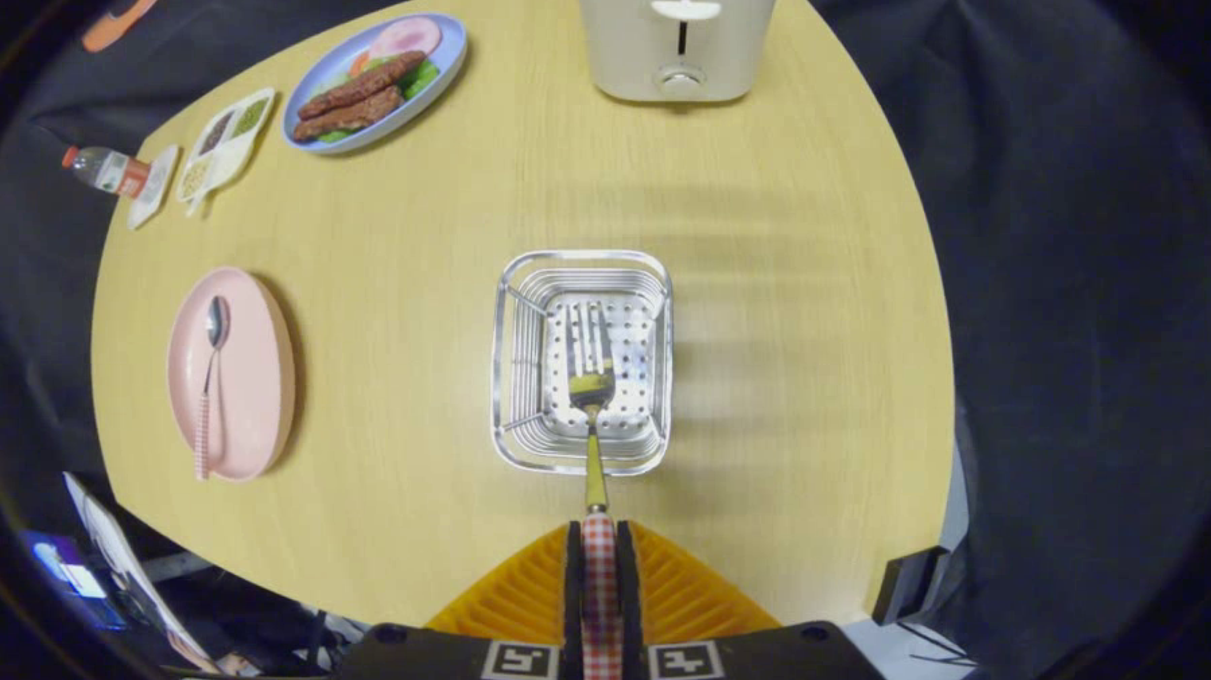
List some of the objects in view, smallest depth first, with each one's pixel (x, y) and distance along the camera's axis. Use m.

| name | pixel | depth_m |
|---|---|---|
| brown sausage | [368, 84] | 0.265 |
| brown sausage | [372, 109] | 0.266 |
| blue plate | [450, 54] | 0.292 |

